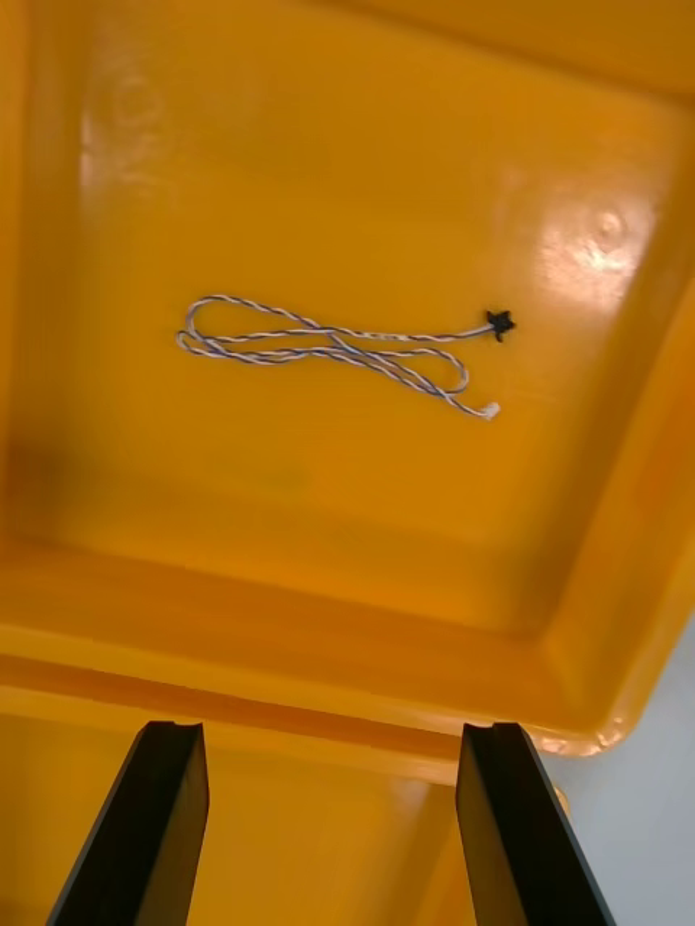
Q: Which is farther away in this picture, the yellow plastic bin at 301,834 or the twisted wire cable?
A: The yellow plastic bin
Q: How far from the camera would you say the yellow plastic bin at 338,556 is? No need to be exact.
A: 31 centimetres
